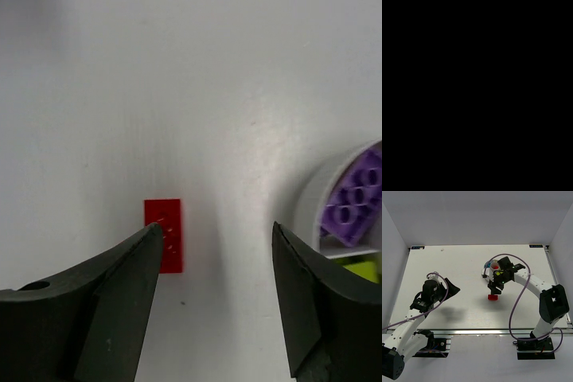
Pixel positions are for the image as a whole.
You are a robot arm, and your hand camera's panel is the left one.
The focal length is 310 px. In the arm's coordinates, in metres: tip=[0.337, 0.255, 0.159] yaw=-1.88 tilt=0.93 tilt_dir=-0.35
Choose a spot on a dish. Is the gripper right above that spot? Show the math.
Dish: pixel (310, 199)
Where the gripper would land: (215, 220)
Offset right in the image ≈ 0.067 m
Offset up in the image ≈ 0.017 m
Image right, in the arm's axes = (cos(yaw), sin(yaw)) = (cos(-1.88), sin(-1.88)) = (-0.304, -0.953)
Image up, in the arm's axes = (-sin(yaw), cos(yaw)) = (0.953, -0.304)
Move = offset right × image right + offset up × image up = 0.067 × (-0.304, -0.953) + 0.017 × (0.953, -0.304) = (-0.004, -0.069) m
New position = tip + move = (0.337, 0.255) + (-0.004, -0.069) = (0.333, 0.186) m
Length of the move = √((-0.004)² + (-0.069)²) = 0.069 m
Lined up (within 0.02 m)? 0.069 ≥ 0.02, so no
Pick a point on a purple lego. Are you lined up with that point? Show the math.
Purple lego: pixel (363, 195)
Where the gripper would land: (215, 220)
Offset right in the image ≈ 0.100 m
Offset up in the image ≈ 0.020 m
Image right, in the arm's axes = (cos(yaw), sin(yaw)) = (cos(-1.88), sin(-1.88)) = (-0.304, -0.953)
Image up, in the arm's axes = (-sin(yaw), cos(yaw)) = (0.953, -0.304)
Move = offset right × image right + offset up × image up = 0.100 × (-0.304, -0.953) + 0.020 × (0.953, -0.304) = (-0.011, -0.101) m
New position = tip + move = (0.337, 0.255) + (-0.011, -0.101) = (0.326, 0.154) m
Length of the move = √((-0.011)² + (-0.101)²) = 0.102 m
Lined up (within 0.02 m)? 0.102 ≥ 0.02, so no
